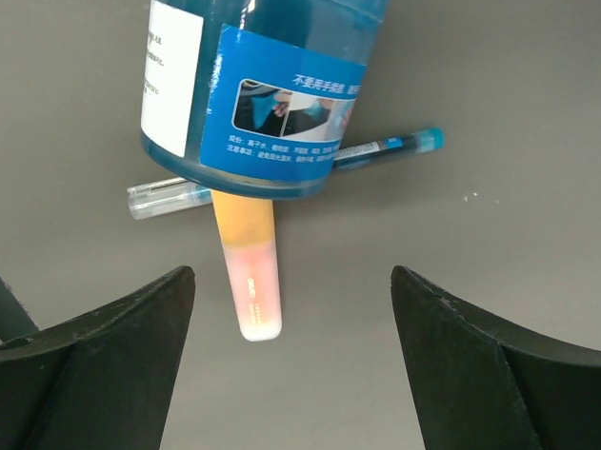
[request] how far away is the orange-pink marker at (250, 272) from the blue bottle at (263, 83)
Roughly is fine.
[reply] approx. 10 centimeters
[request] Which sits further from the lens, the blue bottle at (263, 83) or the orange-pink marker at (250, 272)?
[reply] the orange-pink marker
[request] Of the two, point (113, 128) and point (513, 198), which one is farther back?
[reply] point (513, 198)
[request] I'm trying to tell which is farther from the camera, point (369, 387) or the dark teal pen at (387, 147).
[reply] point (369, 387)
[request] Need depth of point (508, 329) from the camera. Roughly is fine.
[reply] approx. 9 centimeters
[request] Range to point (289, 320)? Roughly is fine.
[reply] approx. 22 centimeters
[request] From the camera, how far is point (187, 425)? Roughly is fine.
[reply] approx. 26 centimeters
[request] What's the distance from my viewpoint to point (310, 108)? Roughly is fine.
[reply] approx. 10 centimeters
